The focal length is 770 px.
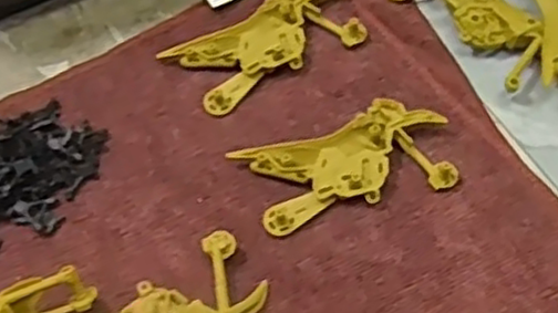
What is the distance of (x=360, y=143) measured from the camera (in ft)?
1.269

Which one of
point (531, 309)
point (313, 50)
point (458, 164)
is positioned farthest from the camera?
point (313, 50)

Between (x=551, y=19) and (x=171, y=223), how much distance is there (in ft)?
0.758

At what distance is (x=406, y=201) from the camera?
14.82 inches

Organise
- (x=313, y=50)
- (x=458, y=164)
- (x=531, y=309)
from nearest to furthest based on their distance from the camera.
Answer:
(x=531, y=309), (x=458, y=164), (x=313, y=50)

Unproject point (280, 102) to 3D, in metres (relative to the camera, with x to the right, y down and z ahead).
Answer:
(0.001, -0.029, 0.409)

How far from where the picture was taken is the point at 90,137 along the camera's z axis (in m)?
0.398

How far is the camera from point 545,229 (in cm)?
36.3

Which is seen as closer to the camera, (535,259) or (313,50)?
(535,259)

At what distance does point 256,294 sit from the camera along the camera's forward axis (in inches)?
13.72

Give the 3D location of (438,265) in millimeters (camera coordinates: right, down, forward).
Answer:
(75, 52, 357)

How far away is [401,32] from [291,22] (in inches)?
2.40

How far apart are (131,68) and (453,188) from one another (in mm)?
184

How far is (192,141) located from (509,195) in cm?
16.3

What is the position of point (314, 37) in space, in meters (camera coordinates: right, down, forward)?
(0.020, -0.066, 0.428)

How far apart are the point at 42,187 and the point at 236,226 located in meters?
0.099

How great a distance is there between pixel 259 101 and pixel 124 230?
0.324 ft

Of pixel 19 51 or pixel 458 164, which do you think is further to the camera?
pixel 19 51

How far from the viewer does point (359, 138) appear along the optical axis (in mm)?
388

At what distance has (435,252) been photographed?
363mm

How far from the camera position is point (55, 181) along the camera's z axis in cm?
38.4

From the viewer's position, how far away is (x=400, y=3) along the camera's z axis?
1.449 feet
